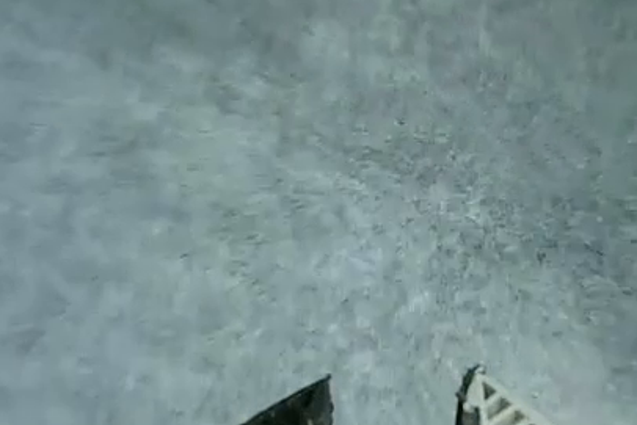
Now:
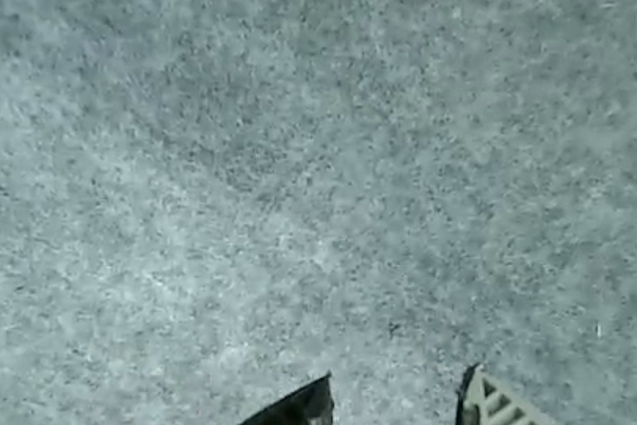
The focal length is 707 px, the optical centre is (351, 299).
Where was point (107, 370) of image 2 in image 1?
[325, 335]
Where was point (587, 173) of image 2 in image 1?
out of view
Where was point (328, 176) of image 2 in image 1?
[468, 149]
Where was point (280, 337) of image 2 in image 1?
[452, 282]
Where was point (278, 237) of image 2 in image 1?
[437, 204]
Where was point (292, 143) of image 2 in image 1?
[436, 130]
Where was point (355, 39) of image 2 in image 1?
[470, 42]
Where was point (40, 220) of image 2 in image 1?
[261, 229]
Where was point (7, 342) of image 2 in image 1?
[249, 327]
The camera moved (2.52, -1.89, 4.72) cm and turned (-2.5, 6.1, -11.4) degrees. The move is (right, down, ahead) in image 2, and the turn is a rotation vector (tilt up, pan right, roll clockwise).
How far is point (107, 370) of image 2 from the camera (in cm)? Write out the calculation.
Same point in image 1: (325, 335)
Lens distortion: small
With the camera's turn undone = (325, 335) rotated by (2.5, -6.1, 11.4) degrees = (246, 291)
Disparity in x = 246 - 107 = 139 px
Pixels from centre = 246 - 351 = -105 px
Depth = (focal length * move right - pixels from centre * move ahead) / disparity = (707 * 2.52 - (-105) * 4.72) / 139 = (1781.64 - (-495.6)) / 139 = 2277.24 / 139 = 16.4 cm
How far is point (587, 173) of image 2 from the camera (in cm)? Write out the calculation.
Same point in image 1: out of view, so can't triangulate
Depth by eye: about 15.3 cm
